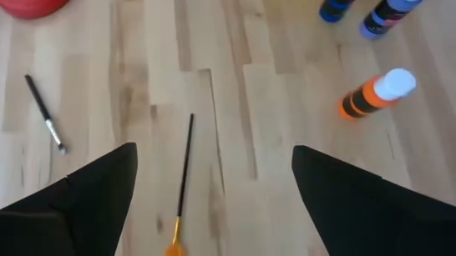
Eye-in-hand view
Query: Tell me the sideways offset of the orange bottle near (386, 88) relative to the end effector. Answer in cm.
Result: Roughly 17.6 cm right.
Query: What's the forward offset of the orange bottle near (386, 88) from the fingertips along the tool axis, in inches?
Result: Approx. 6.0 in.
